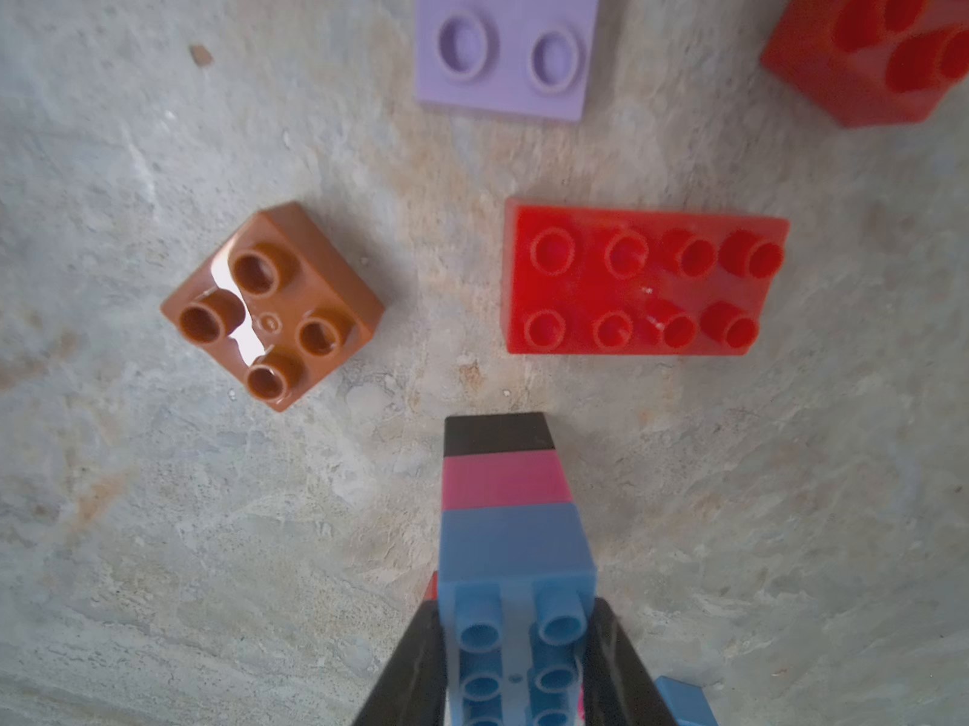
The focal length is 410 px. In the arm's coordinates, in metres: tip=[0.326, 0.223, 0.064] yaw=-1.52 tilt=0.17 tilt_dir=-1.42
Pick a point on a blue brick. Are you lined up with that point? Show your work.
Blue brick: at (517, 568)
Where the gripper would land: (512, 617)
Error right in the picture ≈ 0.000 m
Error up in the picture ≈ 0.020 m
Picture right, in the arm's axes = (cos(yaw), sin(yaw)) = (cos(-1.52), sin(-1.52)) = (0.051, -0.999)
Picture up, in the arm's axes = (-sin(yaw), cos(yaw)) = (0.999, 0.051)
Move = error right * picture right + error up * picture up = 0.000 * (0.051, -0.999) + 0.020 * (0.999, 0.051) = (0.020, 0.001) m
Target = tip + move = (0.326, 0.223) + (0.020, 0.001) = (0.346, 0.224) m
Distance to move = sqrt(0.020^2 + 0.001^2) = 0.02002 m
Lined up (within 0.02 m)? 0.02002 >= 0.02, so no
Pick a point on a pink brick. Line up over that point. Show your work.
Pink brick: at (513, 477)
Where the gripper would land: (512, 617)
Error right in the picture ≈ 0.003 m
Error up in the picture ≈ 0.021 m
Picture right, in the arm's axes = (cos(yaw), sin(yaw)) = (cos(-1.52), sin(-1.52)) = (0.051, -0.999)
Picture up, in the arm's axes = (-sin(yaw), cos(yaw)) = (0.999, 0.051)
Move = error right * picture right + error up * picture up = 0.003 * (0.051, -0.999) + 0.021 * (0.999, 0.051) = (0.021, -0.002) m
Target = tip + move = (0.326, 0.223) + (0.021, -0.002) = (0.347, 0.221) m
Distance to move = sqrt(0.021^2 + (-0.002)^2) = 0.021 m
Already lined up (within 0.02 m)? 0.021 >= 0.02, so no
